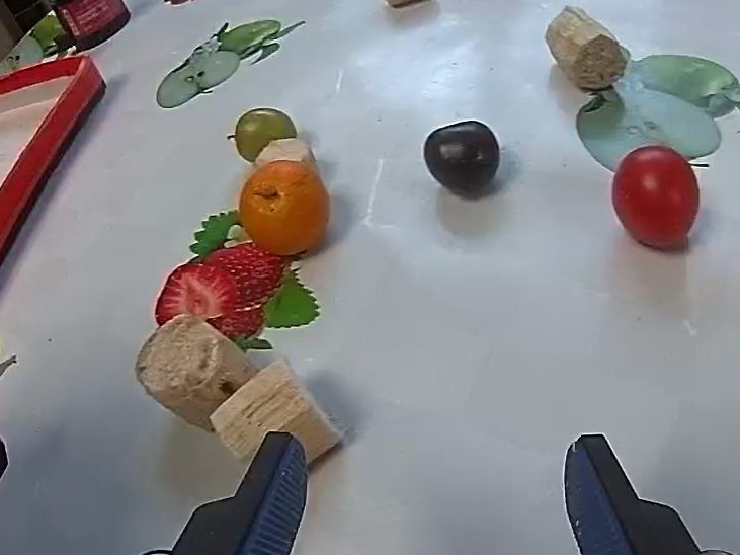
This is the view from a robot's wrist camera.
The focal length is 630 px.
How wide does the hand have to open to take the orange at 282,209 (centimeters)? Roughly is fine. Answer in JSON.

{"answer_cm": 3}

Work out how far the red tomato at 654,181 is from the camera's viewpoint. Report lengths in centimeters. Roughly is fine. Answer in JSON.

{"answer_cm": 19}

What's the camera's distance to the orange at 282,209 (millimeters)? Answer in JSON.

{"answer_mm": 219}

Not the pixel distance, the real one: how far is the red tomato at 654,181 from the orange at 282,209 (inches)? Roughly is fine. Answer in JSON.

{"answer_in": 5}

